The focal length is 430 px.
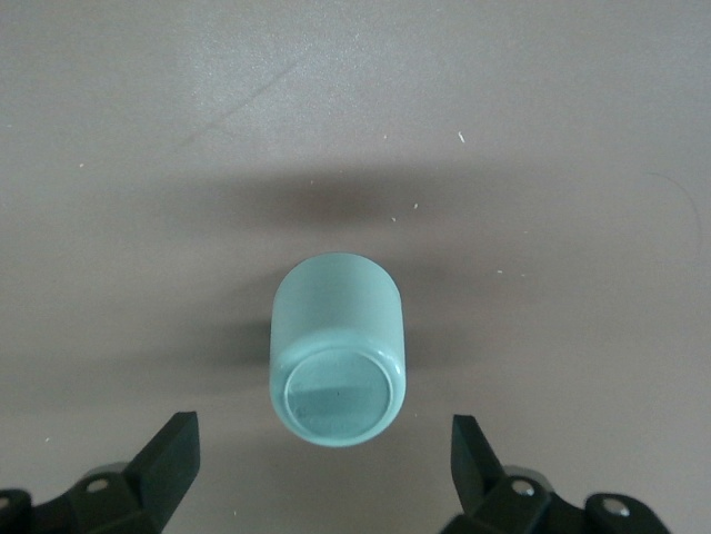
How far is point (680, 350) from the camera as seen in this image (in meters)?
0.275

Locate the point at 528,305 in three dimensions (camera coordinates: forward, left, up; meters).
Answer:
(0.259, -0.103, -0.022)

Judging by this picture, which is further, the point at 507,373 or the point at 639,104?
the point at 507,373

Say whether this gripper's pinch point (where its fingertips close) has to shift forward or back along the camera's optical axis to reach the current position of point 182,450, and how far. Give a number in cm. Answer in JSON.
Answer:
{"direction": "back", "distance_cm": 2.8}

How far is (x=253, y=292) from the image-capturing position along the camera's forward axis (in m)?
0.247

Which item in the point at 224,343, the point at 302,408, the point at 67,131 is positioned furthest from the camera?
the point at 224,343

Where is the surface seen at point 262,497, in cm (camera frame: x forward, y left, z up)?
(29.3, 6.6, -15.7)

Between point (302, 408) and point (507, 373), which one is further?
point (507, 373)

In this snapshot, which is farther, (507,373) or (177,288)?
(507,373)

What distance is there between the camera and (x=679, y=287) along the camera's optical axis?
0.261 m

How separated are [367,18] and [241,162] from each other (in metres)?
0.094

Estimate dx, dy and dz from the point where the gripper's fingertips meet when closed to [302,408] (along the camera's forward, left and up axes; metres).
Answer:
(0.011, 0.012, 0.003)

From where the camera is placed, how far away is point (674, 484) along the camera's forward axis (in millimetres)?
310

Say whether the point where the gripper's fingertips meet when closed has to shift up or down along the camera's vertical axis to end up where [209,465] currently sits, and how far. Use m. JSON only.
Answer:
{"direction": "down", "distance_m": 0.070}

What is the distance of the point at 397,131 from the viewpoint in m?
0.224

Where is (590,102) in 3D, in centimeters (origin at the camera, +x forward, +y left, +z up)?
(22.5, -12.2, 8.7)

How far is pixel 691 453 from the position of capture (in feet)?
0.992

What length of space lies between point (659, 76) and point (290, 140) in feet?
0.641

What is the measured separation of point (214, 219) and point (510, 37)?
179 millimetres

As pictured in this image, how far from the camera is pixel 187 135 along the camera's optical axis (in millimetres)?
219

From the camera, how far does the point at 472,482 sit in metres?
0.120

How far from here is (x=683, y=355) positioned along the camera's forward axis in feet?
0.907

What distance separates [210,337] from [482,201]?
6.90 inches

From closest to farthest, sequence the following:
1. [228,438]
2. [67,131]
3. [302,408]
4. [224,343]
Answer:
1. [302,408]
2. [67,131]
3. [224,343]
4. [228,438]

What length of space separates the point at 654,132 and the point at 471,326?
14.6 cm

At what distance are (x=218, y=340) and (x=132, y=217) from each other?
84mm

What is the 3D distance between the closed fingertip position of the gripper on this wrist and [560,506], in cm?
8.5
